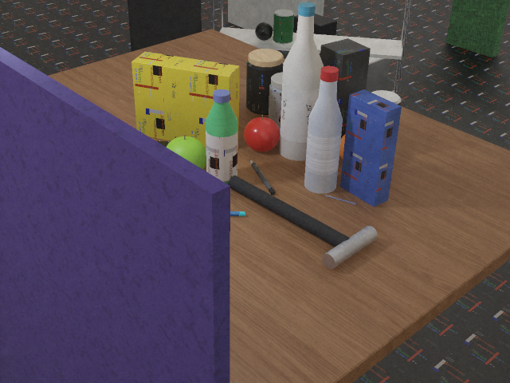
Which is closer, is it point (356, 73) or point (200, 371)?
point (200, 371)

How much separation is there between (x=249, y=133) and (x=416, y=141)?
359mm

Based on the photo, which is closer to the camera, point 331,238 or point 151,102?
point 331,238

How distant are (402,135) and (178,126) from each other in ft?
1.552

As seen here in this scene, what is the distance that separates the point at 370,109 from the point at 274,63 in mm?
375

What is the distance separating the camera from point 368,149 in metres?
1.224

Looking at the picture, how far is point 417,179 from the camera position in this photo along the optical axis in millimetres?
1345

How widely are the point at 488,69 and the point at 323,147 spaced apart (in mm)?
3225

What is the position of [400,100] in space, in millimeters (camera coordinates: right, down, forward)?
(281, -175, 1362)

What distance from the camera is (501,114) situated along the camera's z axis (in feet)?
11.958

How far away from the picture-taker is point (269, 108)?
4.818 feet

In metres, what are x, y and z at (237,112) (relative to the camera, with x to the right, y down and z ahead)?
(-0.035, -0.160, 1.427)

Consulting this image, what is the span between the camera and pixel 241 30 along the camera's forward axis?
2730 millimetres

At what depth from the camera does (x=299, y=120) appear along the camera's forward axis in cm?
135.1

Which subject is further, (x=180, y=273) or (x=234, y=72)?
(x=234, y=72)

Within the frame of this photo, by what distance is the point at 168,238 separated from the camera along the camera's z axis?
0.662m

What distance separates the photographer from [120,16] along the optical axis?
4.819m
